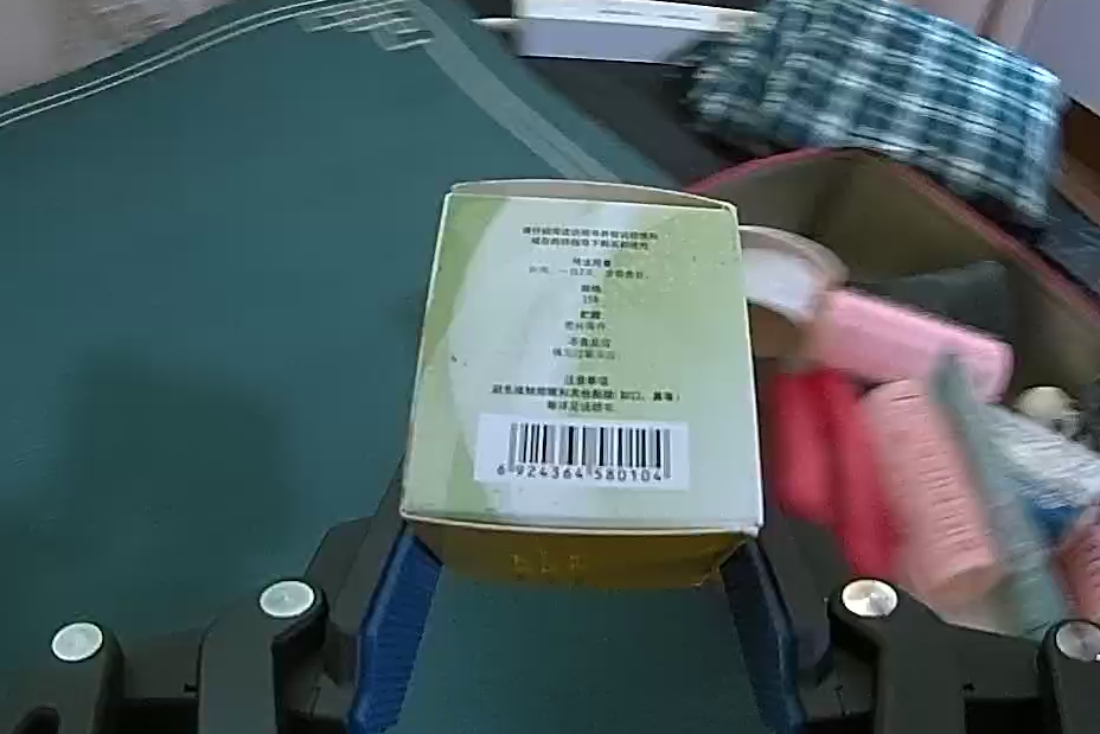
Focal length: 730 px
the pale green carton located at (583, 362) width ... 4.4 centimetres.
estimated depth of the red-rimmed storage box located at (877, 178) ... 31.5 centimetres.
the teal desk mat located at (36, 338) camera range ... 23.8 centimetres.
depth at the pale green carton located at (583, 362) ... 9.3 centimetres.
